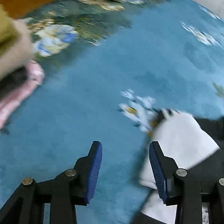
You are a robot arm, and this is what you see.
Roughly how far is the spot at (58,150) from the blue floral bedspread at (125,58) in the actual scene? Answer in mm. Just the number. Answer: 323
Please report the distance between the lens and the blue floral bedspread at (125,58). Answer in mm. Just the number. Answer: 431
Give the 3D distance separating the spot at (169,7) and the spot at (163,76). Answer in mm. Just the number. Answer: 621
Depth to the spot at (117,91), please. Answer in mm. Just the number. Answer: 372
Which sits closer to the camera, the spot at (163,76) or the spot at (169,7), in this frame? Answer: spot at (163,76)
Work out how far the spot at (98,2) is from the camera's viewpoint. Answer in mm. Just the number. Answer: 619
How big is the depth gap between the spot at (117,63) and the spot at (58,150)? Answer in mm. Just the number. Answer: 125
